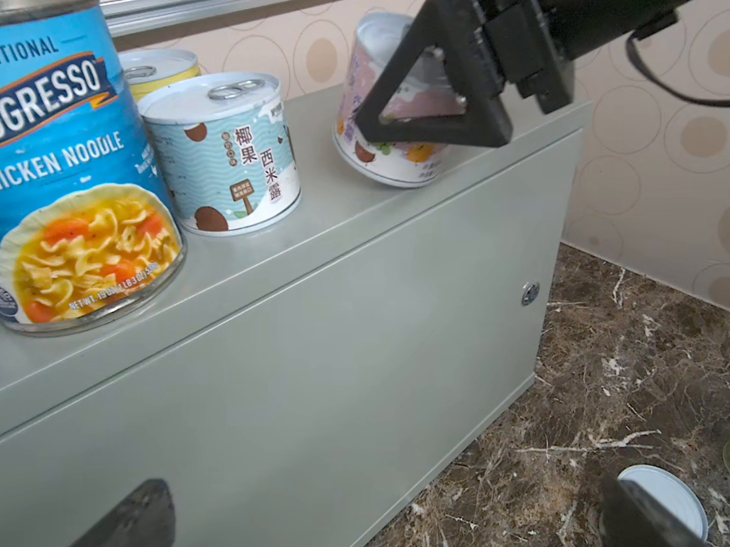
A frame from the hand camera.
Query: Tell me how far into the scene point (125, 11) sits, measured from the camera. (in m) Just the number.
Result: 0.440
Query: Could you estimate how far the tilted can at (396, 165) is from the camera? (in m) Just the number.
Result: 0.248
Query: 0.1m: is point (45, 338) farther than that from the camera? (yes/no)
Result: yes
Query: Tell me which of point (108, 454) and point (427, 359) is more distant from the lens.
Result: point (427, 359)
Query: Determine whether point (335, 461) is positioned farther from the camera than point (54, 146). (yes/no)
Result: yes
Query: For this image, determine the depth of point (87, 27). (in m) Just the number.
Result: 0.159
